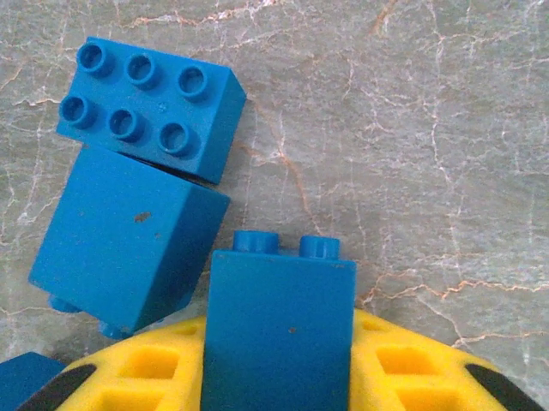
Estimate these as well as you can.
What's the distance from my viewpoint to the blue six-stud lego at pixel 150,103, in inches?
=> Around 3.7 in
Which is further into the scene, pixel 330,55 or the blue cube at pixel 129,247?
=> Pixel 330,55
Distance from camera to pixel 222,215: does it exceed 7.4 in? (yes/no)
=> No
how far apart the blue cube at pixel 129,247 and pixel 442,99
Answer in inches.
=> Around 3.9 in
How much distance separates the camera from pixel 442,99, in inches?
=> Around 4.0 in
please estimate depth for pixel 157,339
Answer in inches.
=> Around 2.9 in
